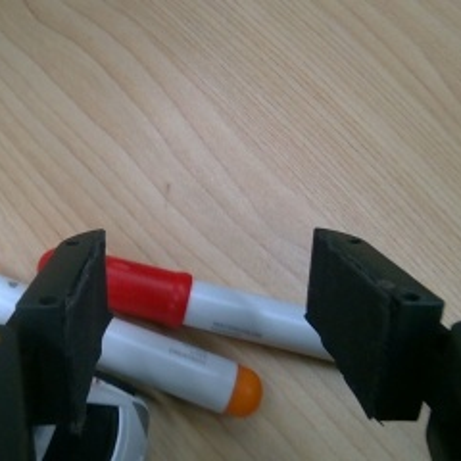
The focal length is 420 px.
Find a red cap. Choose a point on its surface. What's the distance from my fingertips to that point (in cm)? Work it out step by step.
Where the fingertips would meet: at (207, 255), depth ≈ 11.2 cm
Red cap: at (148, 291), depth ≈ 12.8 cm
Forward = object depth - fingertip depth = 12.8 - 11.2 = 1.6 cm
Right of the fingertips ≈ -1.7 cm
Down from the fingertips ≈ 1.2 cm
Straight-line distance = √(forward² + right² + down²) = √(1.6² + (-1.7)² + 1.2²) = 2.6 cm
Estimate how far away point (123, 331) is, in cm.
12.6
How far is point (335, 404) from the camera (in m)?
0.13
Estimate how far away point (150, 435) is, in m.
0.13
